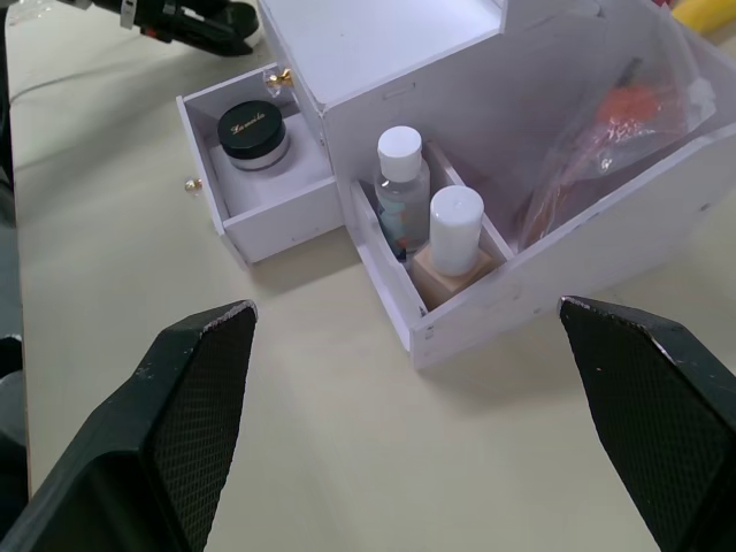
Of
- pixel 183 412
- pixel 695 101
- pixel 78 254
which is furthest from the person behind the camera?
pixel 78 254

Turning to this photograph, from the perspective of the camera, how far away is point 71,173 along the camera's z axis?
0.42 meters

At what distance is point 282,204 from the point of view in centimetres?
31.6

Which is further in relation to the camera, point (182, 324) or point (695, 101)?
point (695, 101)

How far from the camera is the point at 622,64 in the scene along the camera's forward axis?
268mm

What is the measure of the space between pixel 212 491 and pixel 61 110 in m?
0.53

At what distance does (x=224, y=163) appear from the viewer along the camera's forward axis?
393 mm

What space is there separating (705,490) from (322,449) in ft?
0.80

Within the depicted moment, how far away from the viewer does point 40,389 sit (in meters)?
0.32

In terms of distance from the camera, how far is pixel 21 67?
502 millimetres

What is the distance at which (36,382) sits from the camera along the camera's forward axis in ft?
1.04

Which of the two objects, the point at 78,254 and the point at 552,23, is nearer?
the point at 552,23

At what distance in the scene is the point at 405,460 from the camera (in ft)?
0.90

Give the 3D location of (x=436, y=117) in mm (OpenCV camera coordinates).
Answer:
(43, -101, 290)

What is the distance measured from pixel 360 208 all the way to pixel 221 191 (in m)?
0.14

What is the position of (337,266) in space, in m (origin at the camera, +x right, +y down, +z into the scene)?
(-0.025, -0.006, 0.346)

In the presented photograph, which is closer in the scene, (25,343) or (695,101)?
(695,101)

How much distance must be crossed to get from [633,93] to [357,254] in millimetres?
206

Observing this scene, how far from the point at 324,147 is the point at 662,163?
7.47 inches

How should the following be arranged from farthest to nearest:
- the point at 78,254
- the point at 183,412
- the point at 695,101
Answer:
the point at 78,254, the point at 695,101, the point at 183,412

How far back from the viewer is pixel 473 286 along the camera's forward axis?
0.780 feet

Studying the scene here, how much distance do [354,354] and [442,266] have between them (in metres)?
0.10

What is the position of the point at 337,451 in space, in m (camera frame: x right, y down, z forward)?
(-0.020, 0.109, 0.277)
